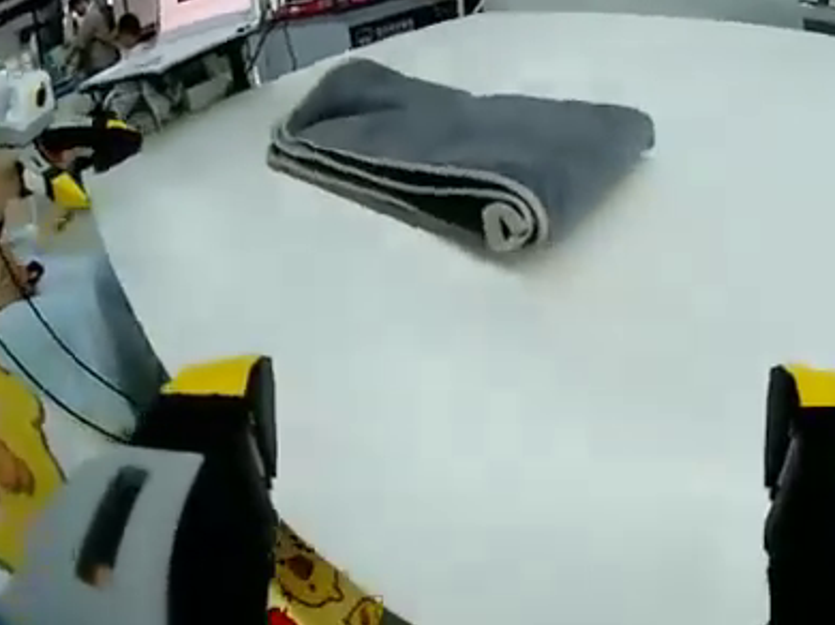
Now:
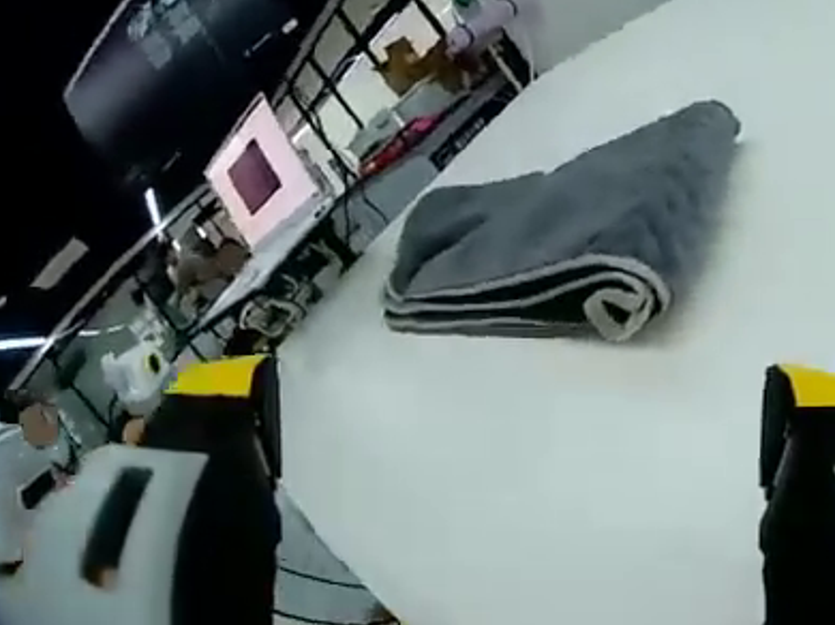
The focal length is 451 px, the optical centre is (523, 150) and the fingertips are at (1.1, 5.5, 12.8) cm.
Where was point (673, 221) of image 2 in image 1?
[572, 182]
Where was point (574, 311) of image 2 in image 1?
[463, 214]
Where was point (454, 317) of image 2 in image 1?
[340, 177]
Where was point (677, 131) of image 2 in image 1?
[602, 119]
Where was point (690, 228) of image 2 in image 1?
[581, 194]
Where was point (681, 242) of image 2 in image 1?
[571, 201]
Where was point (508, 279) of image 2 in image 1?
[411, 164]
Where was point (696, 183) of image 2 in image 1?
[601, 165]
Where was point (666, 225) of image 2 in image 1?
[567, 183]
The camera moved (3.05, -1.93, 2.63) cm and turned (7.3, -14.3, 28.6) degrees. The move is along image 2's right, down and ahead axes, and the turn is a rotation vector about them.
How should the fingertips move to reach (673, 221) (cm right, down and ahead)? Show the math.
Match in image 1: (572, 182)
Lens distortion: too large to triangulate
Depth by eye ≈ 23.3 cm
Right of the camera ≈ 8.1 cm
Down from the camera ≈ 3.9 cm
Offset = (right, down, depth) - fingertips = (8.1, 3.9, 23.3) - (1.1, 5.5, 12.8) = (7.0, -1.6, 10.5) cm
Between the fingers? no
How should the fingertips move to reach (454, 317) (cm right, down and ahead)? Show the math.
Match in image 1: (340, 177)
Lens distortion: too large to triangulate
Depth by eye ≈ 34.8 cm
Right of the camera ≈ -5.6 cm
Down from the camera ≈ 13.7 cm
Offset = (right, down, depth) - fingertips = (-5.6, 13.7, 34.8) - (1.1, 5.5, 12.8) = (-6.7, 8.2, 22.0) cm
Between the fingers? no
